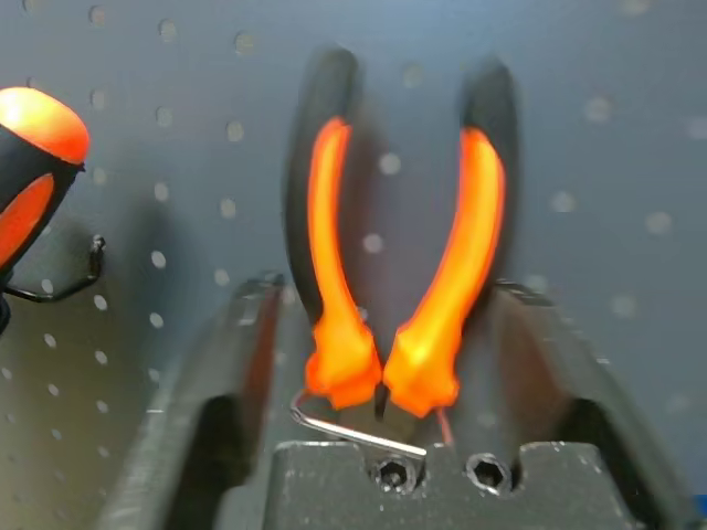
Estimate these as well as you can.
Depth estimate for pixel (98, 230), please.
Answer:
approx. 17 centimetres
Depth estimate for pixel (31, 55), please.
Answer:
approx. 16 centimetres
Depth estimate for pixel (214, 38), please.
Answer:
approx. 14 centimetres
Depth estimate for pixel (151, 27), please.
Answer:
approx. 14 centimetres
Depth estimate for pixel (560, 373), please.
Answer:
approx. 9 centimetres
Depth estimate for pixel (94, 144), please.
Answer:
approx. 16 centimetres
